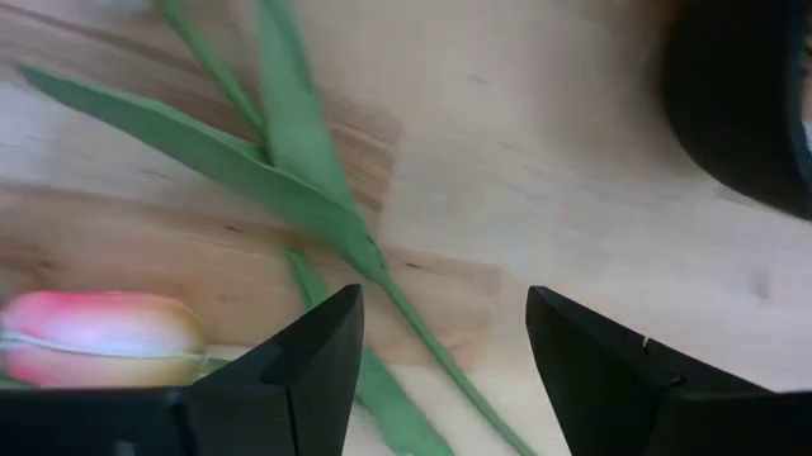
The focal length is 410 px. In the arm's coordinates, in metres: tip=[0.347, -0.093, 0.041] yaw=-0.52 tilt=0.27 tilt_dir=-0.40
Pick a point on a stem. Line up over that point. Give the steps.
Stem: at (387, 284)
Spot straight below the gripper: (401, 242)
Offset right in the picture ≈ -0.006 m
Offset up in the picture ≈ -0.016 m
Picture right, in the arm's axes = (cos(yaw), sin(yaw)) = (cos(-0.52), sin(-0.52)) = (0.868, -0.497)
Picture up, in the arm's axes = (-sin(yaw), cos(yaw)) = (0.497, 0.868)
Move = offset right × picture right + offset up × picture up = -0.006 × (0.868, -0.497) + (-0.016) × (0.497, 0.868) = (-0.013, -0.011) m
Target = tip + move = (0.347, -0.093) + (-0.013, -0.011) = (0.334, -0.104) m
Distance to move = √((-0.013)² + (-0.011)²) = 0.017 m
Lined up to begin with (within 0.02 m)? 0.017 < 0.02, so yes
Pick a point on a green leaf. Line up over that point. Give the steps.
Green leaf: at (300, 139)
Spot straight below the gripper: (401, 242)
Offset right in the picture ≈ -0.034 m
Offset up in the picture ≈ 0.039 m
Picture right, in the arm's axes = (cos(yaw), sin(yaw)) = (cos(-0.52), sin(-0.52)) = (0.868, -0.497)
Picture up, in the arm's axes = (-sin(yaw), cos(yaw)) = (0.497, 0.868)
Move = offset right × picture right + offset up × picture up = -0.034 × (0.868, -0.497) + 0.039 × (0.497, 0.868) = (-0.010, 0.051) m
Target = tip + move = (0.347, -0.093) + (-0.010, 0.051) = (0.337, -0.042) m
Distance to move = √((-0.010)² + 0.051²) = 0.052 m
Lined up to begin with (within 0.02 m)? 0.052 ≥ 0.02, so no
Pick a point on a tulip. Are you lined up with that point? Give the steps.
Tulip: at (85, 340)
Spot straight below the gripper: (401, 242)
Offset right in the picture ≈ -0.099 m
Offset up in the picture ≈ -0.013 m
Picture right, in the arm's axes = (cos(yaw), sin(yaw)) = (cos(-0.52), sin(-0.52)) = (0.868, -0.497)
Picture up, in the arm's axes = (-sin(yaw), cos(yaw)) = (0.497, 0.868)
Move = offset right × picture right + offset up × picture up = -0.099 × (0.868, -0.497) + (-0.013) × (0.497, 0.868) = (-0.092, 0.038) m
Target = tip + move = (0.347, -0.093) + (-0.092, 0.038) = (0.255, -0.055) m
Distance to move = √((-0.092)² + 0.038²) = 0.100 m
Lined up (within 0.02 m)? 0.100 ≥ 0.02, so no
